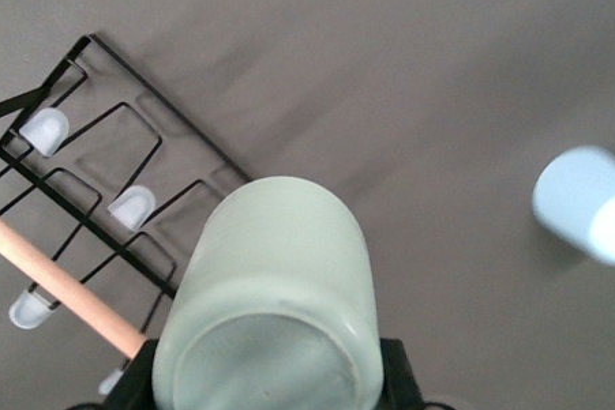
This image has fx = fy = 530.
A tool is carried from the pegs straight over to the light blue cup. Does it head right or left in the picture?
right

A pointer held at the pegs should indicate the light blue cup. Which way in the image does it aim horizontally, right or left?
right

